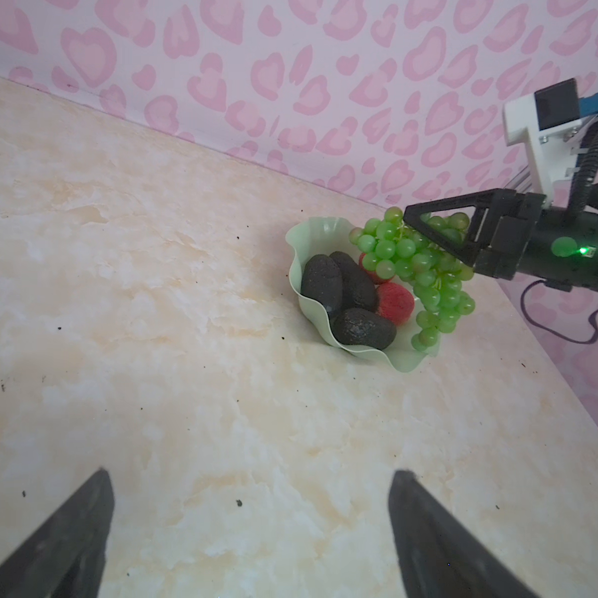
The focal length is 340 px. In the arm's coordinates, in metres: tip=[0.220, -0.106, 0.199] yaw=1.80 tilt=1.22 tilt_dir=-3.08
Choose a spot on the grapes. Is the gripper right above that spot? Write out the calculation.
Grapes: pixel (403, 253)
Going straight down, the gripper lands at: (130, 565)
Offset right in the picture ~ 0.206 m
Offset up in the picture ~ 0.240 m
Picture right, in the arm's axes = (cos(yaw), sin(yaw)) = (cos(1.80), sin(1.80)) = (-0.227, 0.974)
Picture up, in the arm's axes = (-sin(yaw), cos(yaw)) = (-0.974, -0.227)
Move = offset right * picture right + offset up * picture up = 0.206 * (-0.227, 0.974) + 0.240 * (-0.974, -0.227) = (-0.281, 0.146) m
Goal = tip + move = (0.220, -0.106) + (-0.281, 0.146) = (-0.061, 0.040) m
Length of the move = sqrt((-0.281)**2 + 0.146**2) = 0.317 m
Lined up (within 0.02 m)? 0.317 >= 0.02, so no
